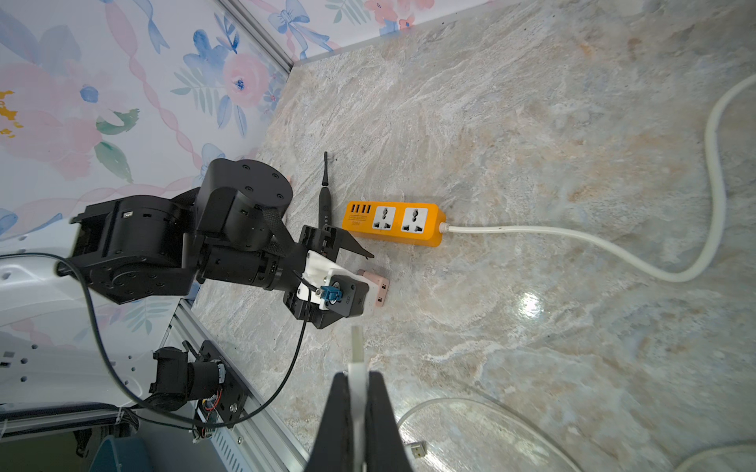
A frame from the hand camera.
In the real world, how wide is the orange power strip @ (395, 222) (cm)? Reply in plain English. I'd put it at 5.4 centimeters.
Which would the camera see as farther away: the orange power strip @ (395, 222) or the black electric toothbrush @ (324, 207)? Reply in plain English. The black electric toothbrush is the more distant one.
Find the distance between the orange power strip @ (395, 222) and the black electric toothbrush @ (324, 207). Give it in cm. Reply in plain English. 16.5 centimeters or so.
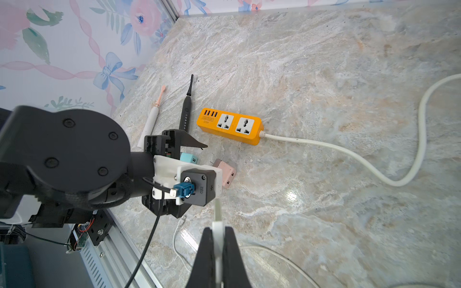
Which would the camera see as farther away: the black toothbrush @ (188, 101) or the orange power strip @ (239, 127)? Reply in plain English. The black toothbrush is the more distant one.
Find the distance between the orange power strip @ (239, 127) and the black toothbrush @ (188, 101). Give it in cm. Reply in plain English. 19.5 centimeters or so.
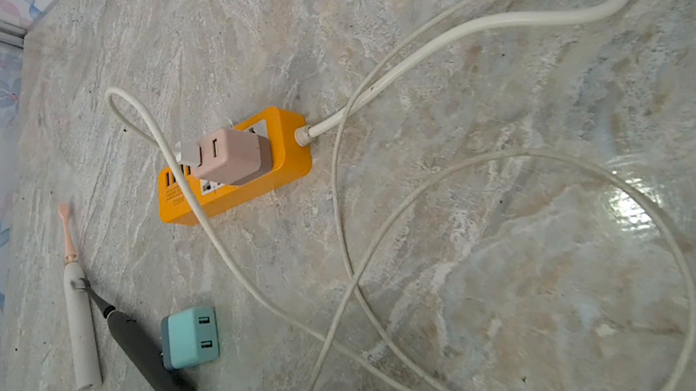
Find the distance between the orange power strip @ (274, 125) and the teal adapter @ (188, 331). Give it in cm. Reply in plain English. 17.6 centimeters or so.
